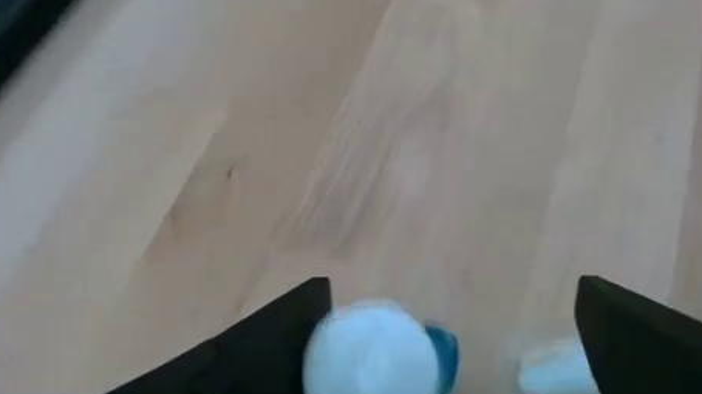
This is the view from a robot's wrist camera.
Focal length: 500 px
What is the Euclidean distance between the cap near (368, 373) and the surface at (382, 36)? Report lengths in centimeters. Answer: I get 18.4 centimeters.
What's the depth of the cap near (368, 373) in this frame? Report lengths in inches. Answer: The depth is 3.1 inches.
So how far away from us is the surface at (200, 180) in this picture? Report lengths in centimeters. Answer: Roughly 21.5 centimeters.
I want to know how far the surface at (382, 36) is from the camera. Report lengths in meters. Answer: That's 0.231 meters.
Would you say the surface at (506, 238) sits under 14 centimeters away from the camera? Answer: Nope
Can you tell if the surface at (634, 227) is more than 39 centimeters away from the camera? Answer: Nope
